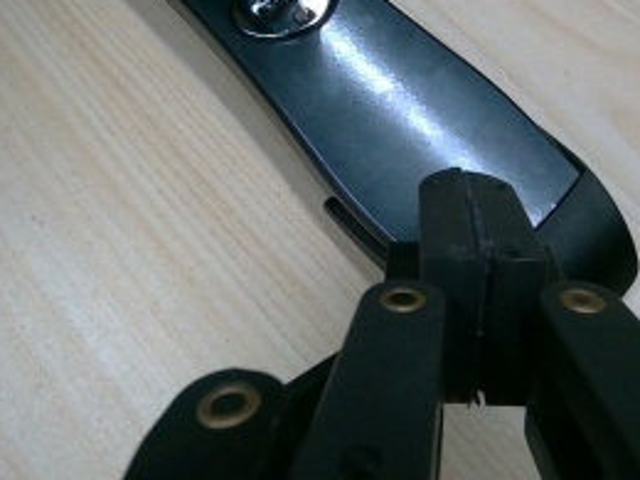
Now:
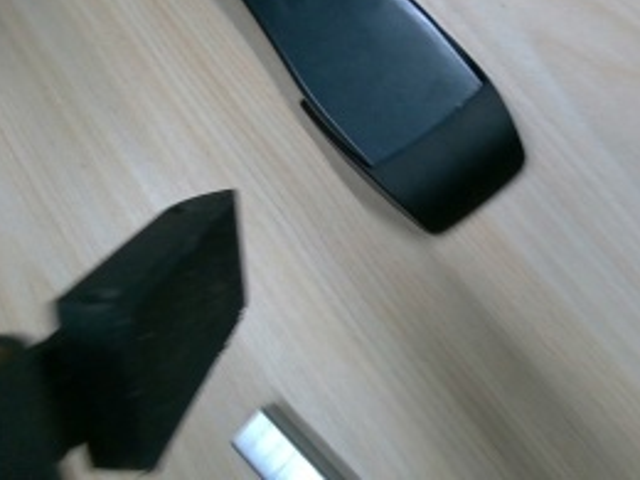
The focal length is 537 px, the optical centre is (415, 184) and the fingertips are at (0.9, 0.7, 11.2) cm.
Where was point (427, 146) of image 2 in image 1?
[520, 260]
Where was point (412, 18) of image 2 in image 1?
[476, 90]
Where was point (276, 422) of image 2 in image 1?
out of view
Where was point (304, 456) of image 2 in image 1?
out of view
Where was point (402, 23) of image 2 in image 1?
[464, 96]
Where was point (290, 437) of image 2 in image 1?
out of view
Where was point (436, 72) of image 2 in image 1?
[517, 159]
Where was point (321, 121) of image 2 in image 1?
[362, 228]
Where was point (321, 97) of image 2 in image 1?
[361, 194]
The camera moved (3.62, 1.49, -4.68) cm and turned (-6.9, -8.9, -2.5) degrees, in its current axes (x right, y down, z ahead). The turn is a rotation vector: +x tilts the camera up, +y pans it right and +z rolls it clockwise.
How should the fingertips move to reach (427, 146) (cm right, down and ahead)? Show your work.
In image 1: (520, 260)
Lens distortion: small
With the camera's turn undone = (520, 260) rotated by (6.9, 8.9, 2.5) degrees = (606, 203)
Shift in x = 606 - 427 = 179 px
Pixels from centre = 606 - 415 = 191 px
Depth = (focal length * move right - pixels from centre * move ahead) / shift = (537 * 3.62 - 191 * (-4.68)) / 179 = (1943.94 - (-893.88)) / 179 = 2837.82 / 179 = 15.9 cm
Right of the camera = (x - centre x) * depth / focal length = (427 - 415) * 15.9 / 537 = 0.4 cm
Down from the camera = (y - centre y) * depth / focal length = (146 - 184) * 15.9 / 537 = -1.1 cm
From the fingertips = (right, down, depth) - fingertips = (0.4, -1.1, 15.9) - (0.9, 0.7, 11.2) = (-0.5, -1.8, 4.7) cm
Would closing now pinch that exact spot? no
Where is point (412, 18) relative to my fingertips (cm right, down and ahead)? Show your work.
In image 1: (476, 90)
Lens distortion: small
With the camera's turn undone = (476, 90) rotated by (6.9, 8.9, 2.5) degrees = (572, 22)
Shift in x = 572 - 412 = 160 px
Pixels from centre = 572 - 415 = 157 px
Depth = (focal length * move right - pixels from centre * move ahead) / shift = (537 * 3.62 - 157 * (-4.68)) / 160 = (1943.94 - (-734.76)) / 160 = 2678.7 / 160 = 16.7 cm
Right of the camera = (x - centre x) * depth / focal length = (412 - 415) * 16.7 / 537 = -0.1 cm
Down from the camera = (y - centre y) * depth / focal length = (18 - 184) * 16.7 / 537 = -5.2 cm
From the fingertips = (right, down, depth) - fingertips = (-0.1, -5.2, 16.7) - (0.9, 0.7, 11.2) = (-1.0, -5.9, 5.5) cm
Would closing now pinch that exact spot? no
